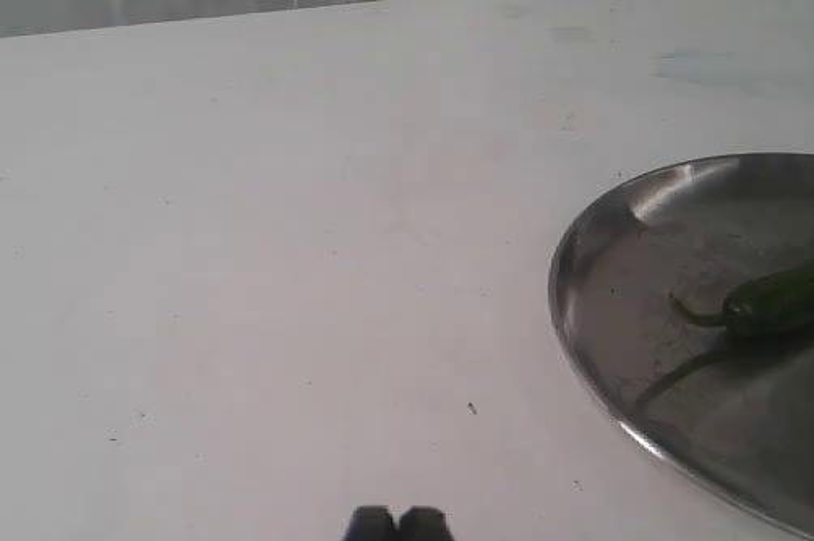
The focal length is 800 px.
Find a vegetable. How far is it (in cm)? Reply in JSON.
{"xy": [798, 289], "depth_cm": 32.8}
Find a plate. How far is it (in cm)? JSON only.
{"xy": [681, 413], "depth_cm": 30.4}
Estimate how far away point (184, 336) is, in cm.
35.2
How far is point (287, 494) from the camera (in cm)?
28.2
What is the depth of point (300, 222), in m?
0.422
